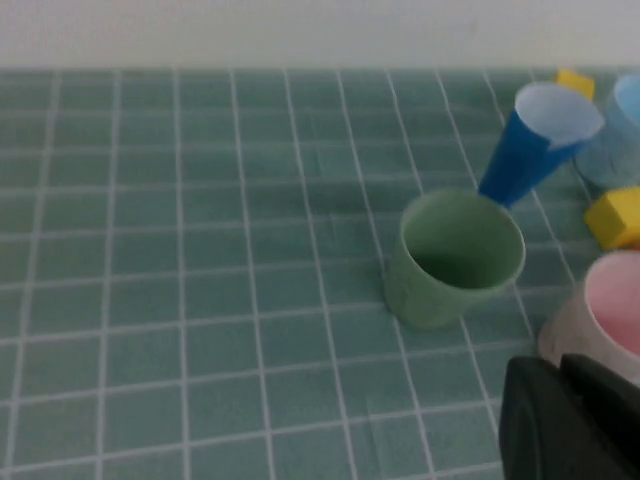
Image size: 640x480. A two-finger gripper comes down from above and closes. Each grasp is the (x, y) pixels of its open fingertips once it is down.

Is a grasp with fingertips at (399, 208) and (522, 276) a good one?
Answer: Yes

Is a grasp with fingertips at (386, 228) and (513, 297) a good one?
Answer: Yes

